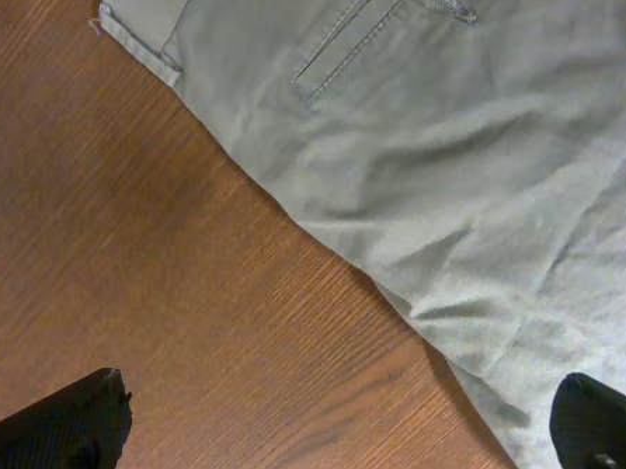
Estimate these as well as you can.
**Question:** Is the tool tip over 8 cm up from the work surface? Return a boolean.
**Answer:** true

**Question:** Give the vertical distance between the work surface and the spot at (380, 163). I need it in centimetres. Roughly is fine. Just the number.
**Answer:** 2

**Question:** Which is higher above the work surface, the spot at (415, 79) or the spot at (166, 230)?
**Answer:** spot at (415, 79)

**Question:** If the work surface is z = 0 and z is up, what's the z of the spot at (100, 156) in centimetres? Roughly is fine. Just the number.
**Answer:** 0

